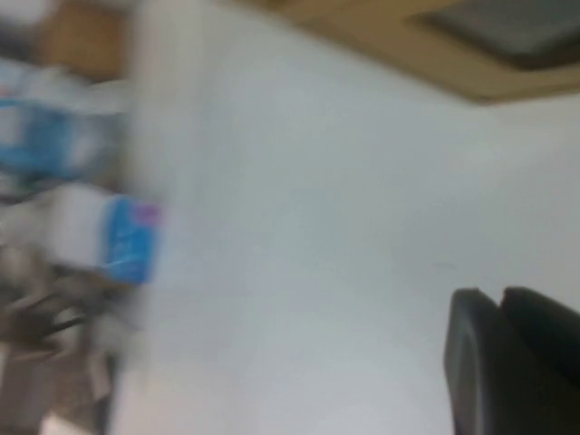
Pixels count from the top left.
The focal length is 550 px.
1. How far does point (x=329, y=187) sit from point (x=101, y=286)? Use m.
Approx. 0.606 m.
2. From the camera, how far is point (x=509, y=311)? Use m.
Approx. 0.094 m.
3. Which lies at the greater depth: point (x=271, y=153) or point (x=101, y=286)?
Point (x=101, y=286).
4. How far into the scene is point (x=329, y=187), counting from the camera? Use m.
Approx. 0.513 m.
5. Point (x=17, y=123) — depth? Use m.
Approx. 1.183 m.
